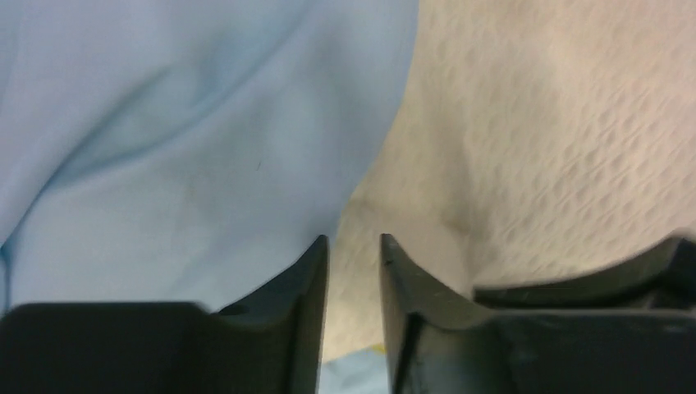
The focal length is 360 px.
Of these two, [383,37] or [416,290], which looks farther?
[383,37]

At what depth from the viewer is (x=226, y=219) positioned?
7.60 inches

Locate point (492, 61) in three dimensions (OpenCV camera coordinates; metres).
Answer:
(0.078, -0.076, 0.198)

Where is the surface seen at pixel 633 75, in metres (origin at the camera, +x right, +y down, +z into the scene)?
(0.171, -0.074, 0.214)

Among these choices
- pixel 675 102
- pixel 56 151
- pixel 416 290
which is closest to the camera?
pixel 416 290

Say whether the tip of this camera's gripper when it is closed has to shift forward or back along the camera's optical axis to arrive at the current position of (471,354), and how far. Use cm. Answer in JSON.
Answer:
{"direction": "back", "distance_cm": 10.7}

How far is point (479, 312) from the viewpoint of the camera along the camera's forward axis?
0.233ft

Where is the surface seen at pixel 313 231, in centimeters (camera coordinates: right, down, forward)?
(-2.2, 1.9, 19.7)

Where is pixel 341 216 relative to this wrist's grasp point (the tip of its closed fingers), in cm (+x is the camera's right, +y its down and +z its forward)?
(-0.7, -0.8, 5.2)

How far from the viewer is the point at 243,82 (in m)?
0.176

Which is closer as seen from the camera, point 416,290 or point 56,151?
point 416,290

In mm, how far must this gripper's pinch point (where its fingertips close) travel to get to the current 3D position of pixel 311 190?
54

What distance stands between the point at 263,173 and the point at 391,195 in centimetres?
7.3

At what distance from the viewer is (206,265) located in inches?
7.77

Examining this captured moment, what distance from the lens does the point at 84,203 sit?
7.09 inches

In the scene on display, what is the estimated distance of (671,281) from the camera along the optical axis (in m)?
0.113

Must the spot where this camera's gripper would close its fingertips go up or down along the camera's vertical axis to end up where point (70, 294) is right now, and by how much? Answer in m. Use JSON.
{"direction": "down", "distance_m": 0.033}

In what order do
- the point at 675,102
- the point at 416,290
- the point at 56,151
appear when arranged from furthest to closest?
the point at 675,102
the point at 56,151
the point at 416,290

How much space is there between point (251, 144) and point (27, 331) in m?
0.157

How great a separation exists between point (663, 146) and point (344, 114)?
20.8 cm

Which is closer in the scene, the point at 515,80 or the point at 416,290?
the point at 416,290

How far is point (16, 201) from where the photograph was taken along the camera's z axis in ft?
0.574

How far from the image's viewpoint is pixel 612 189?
0.734ft

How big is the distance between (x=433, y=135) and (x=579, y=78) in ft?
0.309

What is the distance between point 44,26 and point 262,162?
0.114 m

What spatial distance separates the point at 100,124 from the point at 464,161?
196 millimetres

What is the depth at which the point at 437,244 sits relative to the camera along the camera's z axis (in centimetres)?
20.9
